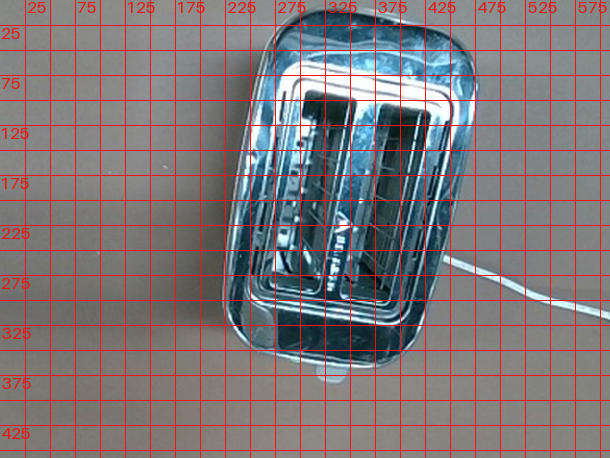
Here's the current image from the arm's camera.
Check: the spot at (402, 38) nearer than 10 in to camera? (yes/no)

No.

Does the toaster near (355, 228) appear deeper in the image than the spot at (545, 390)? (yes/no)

No.

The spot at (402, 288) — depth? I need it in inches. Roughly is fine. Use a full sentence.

Measured from the camera, the spot at (402, 288) is 18 in away.

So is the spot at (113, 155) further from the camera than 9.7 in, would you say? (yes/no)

Yes.

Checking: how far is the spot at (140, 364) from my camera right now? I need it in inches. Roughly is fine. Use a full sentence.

The spot at (140, 364) is at a depth of 25 in.

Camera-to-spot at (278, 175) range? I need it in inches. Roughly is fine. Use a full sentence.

The camera sees the spot at (278, 175) at a depth of 17 in.

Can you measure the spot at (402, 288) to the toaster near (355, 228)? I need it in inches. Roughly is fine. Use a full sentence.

The distance separating the spot at (402, 288) and the toaster near (355, 228) is roughly 2 in.

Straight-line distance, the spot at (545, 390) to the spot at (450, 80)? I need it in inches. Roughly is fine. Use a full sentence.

In the real scene, the spot at (545, 390) and the spot at (450, 80) are separated by 16 in, point to point.

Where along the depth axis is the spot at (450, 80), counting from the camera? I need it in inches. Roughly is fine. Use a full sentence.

The image puts the spot at (450, 80) at a depth of 17 in.

